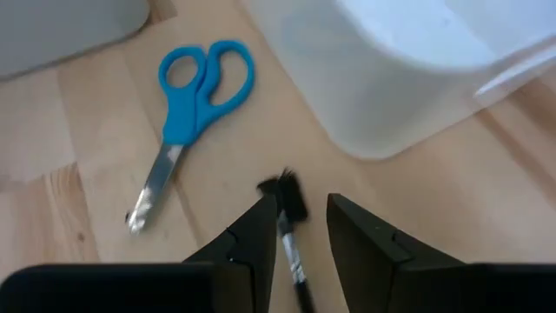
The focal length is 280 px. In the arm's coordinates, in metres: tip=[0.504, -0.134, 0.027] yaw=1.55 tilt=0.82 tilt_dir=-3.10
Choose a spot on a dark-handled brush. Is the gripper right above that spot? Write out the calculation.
Dark-handled brush: at (288, 228)
Spot straight below the gripper: (304, 227)
Gap right in the picture ≈ -0.007 m
Gap up in the picture ≈ -0.001 m
Picture right, in the arm's axes = (cos(yaw), sin(yaw)) = (cos(1.55), sin(1.55)) = (0.021, 1.000)
Picture up, in the arm's axes = (-sin(yaw), cos(yaw)) = (-1.000, 0.021)
Move = gap right * picture right + gap up * picture up = -0.007 * (0.021, 1.000) + (-0.001) * (-1.000, 0.021) = (0.001, -0.007) m
Goal = tip + move = (0.504, -0.134) + (0.001, -0.007) = (0.505, -0.141) m
Distance to move = sqrt(0.001^2 + (-0.007)^2) = 0.007 m
Lined up (within 0.02 m)? 0.007 < 0.02, so yes
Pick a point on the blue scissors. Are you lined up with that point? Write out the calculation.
Blue scissors: at (187, 100)
Spot straight below the gripper: (304, 227)
Gap right in the picture ≈ -0.064 m
Gap up in the picture ≈ 0.070 m
Picture right, in the arm's axes = (cos(yaw), sin(yaw)) = (cos(1.55), sin(1.55)) = (0.021, 1.000)
Picture up, in the arm's axes = (-sin(yaw), cos(yaw)) = (-1.000, 0.021)
Move = gap right * picture right + gap up * picture up = -0.064 * (0.021, 1.000) + 0.070 * (-1.000, 0.021) = (-0.071, -0.063) m
Goal = tip + move = (0.504, -0.134) + (-0.071, -0.063) = (0.433, -0.197) m
Distance to move = sqrt((-0.071)^2 + (-0.063)^2) = 0.095 m
Lined up (within 0.02 m)? 0.095 >= 0.02, so no
